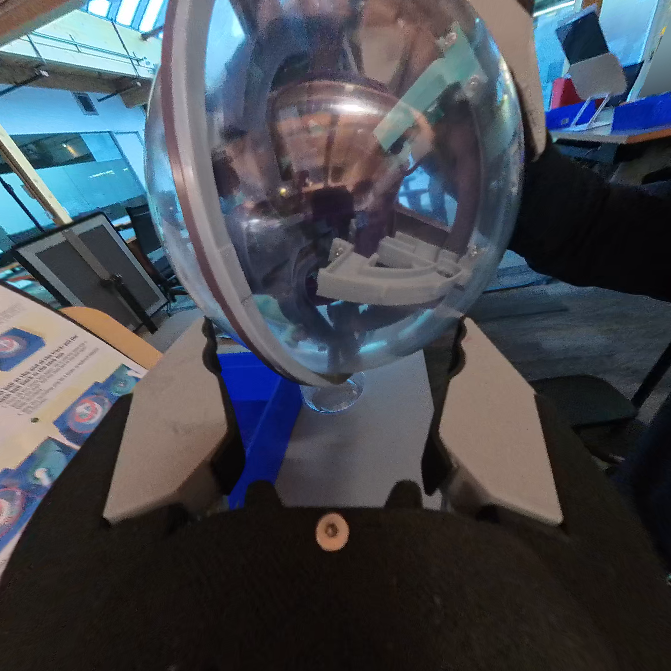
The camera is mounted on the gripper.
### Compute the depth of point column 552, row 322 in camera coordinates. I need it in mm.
Roughly 1575 millimeters from the viewpoint.

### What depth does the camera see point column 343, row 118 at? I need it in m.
Somewhere near 0.085 meters.

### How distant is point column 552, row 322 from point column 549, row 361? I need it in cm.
Approximately 34.1 centimeters.

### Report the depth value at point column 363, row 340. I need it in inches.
About 4.3 inches.

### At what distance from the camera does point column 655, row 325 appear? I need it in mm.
About 1381 millimeters from the camera.

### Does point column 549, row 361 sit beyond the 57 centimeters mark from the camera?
yes

